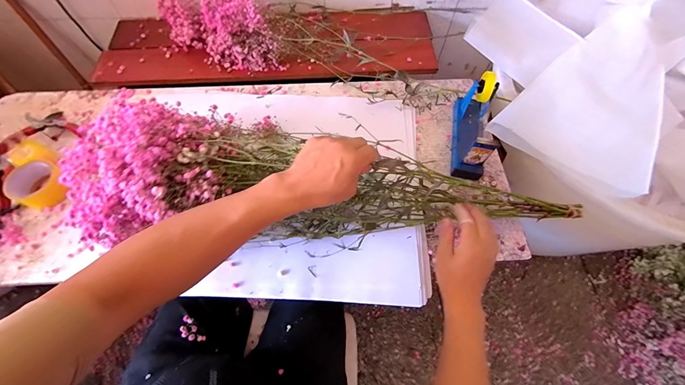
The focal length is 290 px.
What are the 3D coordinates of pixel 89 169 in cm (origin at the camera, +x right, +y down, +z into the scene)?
(-37.9, -3.4, 44.1)

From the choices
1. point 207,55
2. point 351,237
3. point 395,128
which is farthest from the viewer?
point 207,55

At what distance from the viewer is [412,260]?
0.553m

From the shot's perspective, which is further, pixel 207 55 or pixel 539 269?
pixel 539 269

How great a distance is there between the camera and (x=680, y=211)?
2.434 feet

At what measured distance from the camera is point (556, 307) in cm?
112.5

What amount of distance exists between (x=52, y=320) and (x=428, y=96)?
77.0 cm

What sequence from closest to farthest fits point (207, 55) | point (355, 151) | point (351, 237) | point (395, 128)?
point (355, 151), point (351, 237), point (395, 128), point (207, 55)

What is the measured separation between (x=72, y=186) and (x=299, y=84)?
507 millimetres

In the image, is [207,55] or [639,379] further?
[639,379]

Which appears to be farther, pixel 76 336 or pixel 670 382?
pixel 670 382

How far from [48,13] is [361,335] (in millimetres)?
1393

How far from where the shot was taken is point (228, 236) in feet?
1.106

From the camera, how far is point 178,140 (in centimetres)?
44.3

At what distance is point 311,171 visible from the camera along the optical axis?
1.176 feet

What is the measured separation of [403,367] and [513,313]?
46.0 centimetres

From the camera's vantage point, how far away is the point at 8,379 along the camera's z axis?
22.3 cm

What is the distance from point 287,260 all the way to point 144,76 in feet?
2.136

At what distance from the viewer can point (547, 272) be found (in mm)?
1186

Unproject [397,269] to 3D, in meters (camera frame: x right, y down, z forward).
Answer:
(0.102, 0.142, 0.547)

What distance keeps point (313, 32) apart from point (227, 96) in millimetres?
271

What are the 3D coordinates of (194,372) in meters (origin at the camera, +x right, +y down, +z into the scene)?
(-0.232, 0.280, 0.460)

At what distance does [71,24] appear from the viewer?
0.890 meters
